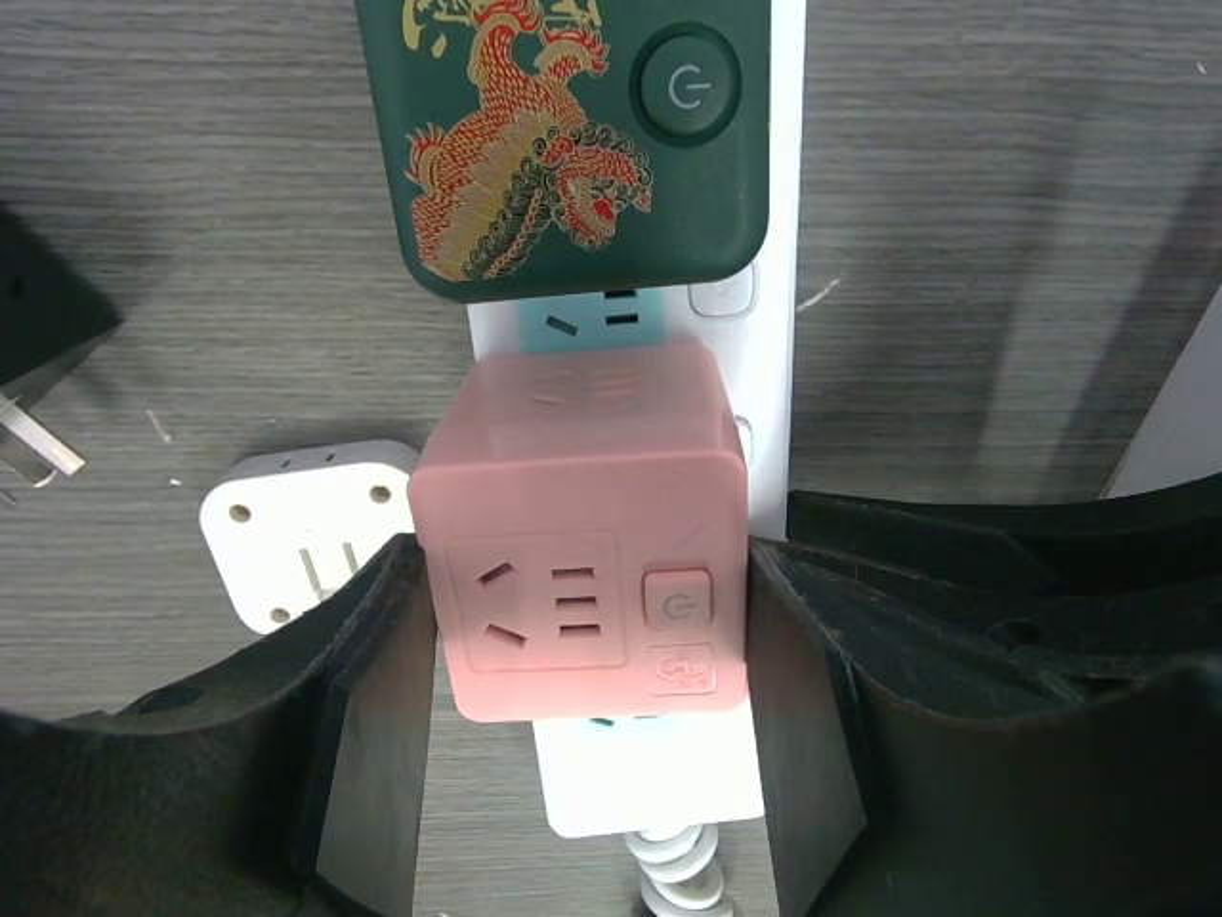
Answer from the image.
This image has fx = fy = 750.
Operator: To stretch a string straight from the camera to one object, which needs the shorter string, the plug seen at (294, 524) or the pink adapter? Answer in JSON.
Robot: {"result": "the pink adapter"}
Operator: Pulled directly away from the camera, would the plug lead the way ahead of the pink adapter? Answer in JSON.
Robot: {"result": "yes"}
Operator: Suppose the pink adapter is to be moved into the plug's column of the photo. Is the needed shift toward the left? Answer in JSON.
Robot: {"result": "yes"}
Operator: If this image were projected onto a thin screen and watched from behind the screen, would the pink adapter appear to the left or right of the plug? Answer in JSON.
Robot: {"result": "left"}
